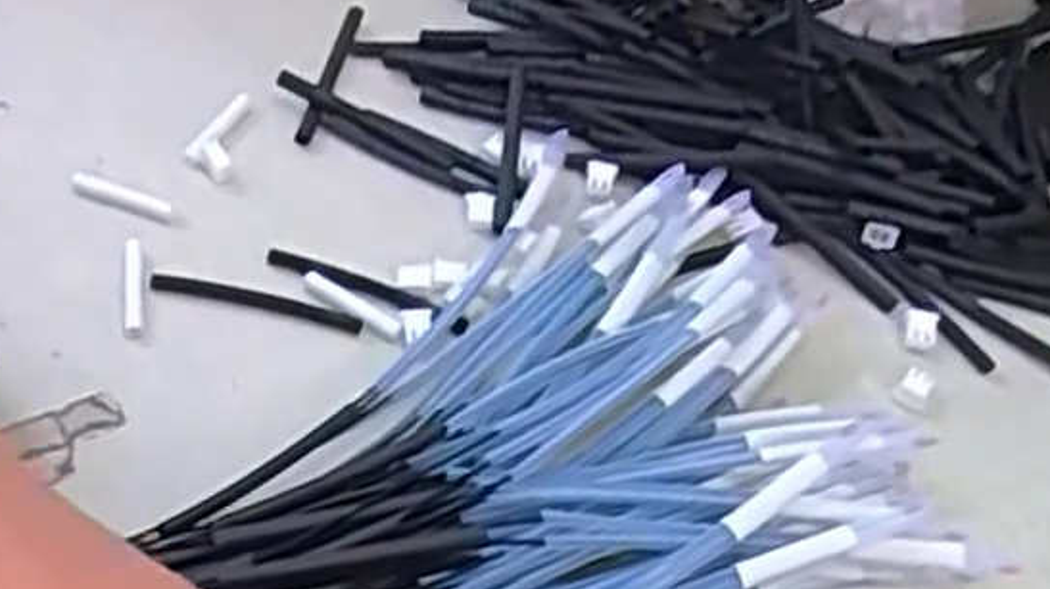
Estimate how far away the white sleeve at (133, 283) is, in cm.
31.8
